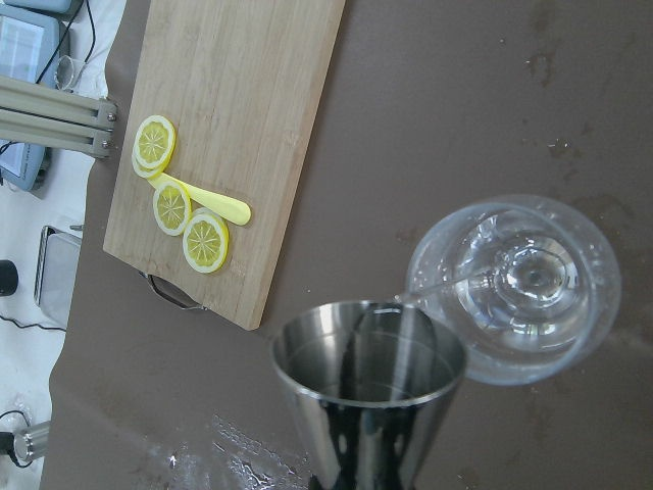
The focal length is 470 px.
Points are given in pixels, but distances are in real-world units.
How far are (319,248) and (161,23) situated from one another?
0.997 ft

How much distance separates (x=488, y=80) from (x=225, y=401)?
38.8cm

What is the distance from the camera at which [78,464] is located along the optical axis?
63.3 centimetres

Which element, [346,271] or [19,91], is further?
[19,91]

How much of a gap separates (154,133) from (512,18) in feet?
1.173

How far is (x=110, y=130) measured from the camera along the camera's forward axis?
0.565 m

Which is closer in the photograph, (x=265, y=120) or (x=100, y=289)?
(x=265, y=120)

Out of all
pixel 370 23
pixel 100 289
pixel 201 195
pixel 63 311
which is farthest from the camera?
pixel 63 311

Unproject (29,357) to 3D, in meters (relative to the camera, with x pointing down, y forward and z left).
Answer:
(0.208, 0.891, 0.562)

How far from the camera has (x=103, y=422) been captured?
0.599 meters

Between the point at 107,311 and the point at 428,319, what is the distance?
20.35 inches

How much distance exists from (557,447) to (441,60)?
0.296 metres

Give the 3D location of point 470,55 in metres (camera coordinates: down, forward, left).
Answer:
(-0.144, 0.356, -0.108)

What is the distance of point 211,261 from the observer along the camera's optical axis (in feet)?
1.522

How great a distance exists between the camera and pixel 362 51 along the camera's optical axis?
1.319 feet

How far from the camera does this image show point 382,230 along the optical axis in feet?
1.301

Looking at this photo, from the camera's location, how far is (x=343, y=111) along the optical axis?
0.413 meters

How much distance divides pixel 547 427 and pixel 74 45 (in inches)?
33.66

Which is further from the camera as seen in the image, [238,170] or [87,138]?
[87,138]

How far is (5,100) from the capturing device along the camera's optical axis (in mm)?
465

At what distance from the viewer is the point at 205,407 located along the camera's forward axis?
1.664ft

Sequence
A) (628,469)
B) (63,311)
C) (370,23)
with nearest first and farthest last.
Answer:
(628,469) < (370,23) < (63,311)

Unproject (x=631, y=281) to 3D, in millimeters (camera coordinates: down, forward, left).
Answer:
(22, 306, -197)
